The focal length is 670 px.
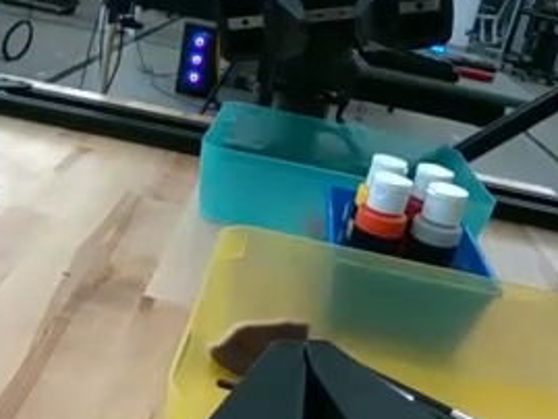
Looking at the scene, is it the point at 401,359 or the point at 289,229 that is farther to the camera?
the point at 289,229

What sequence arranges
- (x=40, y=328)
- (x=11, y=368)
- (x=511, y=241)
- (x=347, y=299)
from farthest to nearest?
(x=511, y=241) > (x=347, y=299) > (x=40, y=328) > (x=11, y=368)

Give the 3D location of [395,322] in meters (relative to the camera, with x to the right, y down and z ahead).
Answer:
(0.074, 0.072, 0.429)

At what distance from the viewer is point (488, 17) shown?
497.0 centimetres

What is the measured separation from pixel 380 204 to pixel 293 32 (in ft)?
0.506

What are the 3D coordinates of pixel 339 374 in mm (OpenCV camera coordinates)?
(8, 22, 90)

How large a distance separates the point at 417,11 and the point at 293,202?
0.182 metres

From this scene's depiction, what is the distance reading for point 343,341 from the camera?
1.424 ft

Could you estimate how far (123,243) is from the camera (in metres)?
0.508

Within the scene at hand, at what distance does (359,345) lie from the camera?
0.434m

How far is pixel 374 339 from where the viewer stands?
1.421ft

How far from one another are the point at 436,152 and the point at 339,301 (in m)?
0.348

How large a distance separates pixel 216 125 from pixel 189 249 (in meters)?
0.170

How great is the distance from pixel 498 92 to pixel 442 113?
4.57 inches

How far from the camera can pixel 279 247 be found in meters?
0.416

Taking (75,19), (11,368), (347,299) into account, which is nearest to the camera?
(11,368)

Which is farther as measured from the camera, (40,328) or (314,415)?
(40,328)

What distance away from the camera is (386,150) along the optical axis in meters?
0.737

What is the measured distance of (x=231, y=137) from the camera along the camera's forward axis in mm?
715

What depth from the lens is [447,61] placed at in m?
1.250

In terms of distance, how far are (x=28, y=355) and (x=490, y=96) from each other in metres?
1.026

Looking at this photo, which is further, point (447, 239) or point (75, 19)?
point (75, 19)

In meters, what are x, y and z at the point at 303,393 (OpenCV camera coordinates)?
(0.003, 0.023, 0.084)
